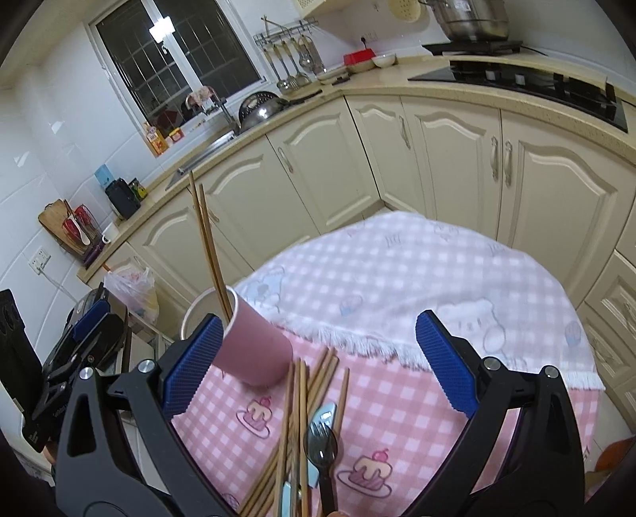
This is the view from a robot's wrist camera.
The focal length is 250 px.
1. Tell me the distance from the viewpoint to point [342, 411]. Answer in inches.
~8.1 in
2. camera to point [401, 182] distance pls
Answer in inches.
~44.8 in
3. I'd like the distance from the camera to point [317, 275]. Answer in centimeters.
~35.4 cm
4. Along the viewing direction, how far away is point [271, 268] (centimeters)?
~40.7 cm
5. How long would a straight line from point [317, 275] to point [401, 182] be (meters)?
~0.948 m
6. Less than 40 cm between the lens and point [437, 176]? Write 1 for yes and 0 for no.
0
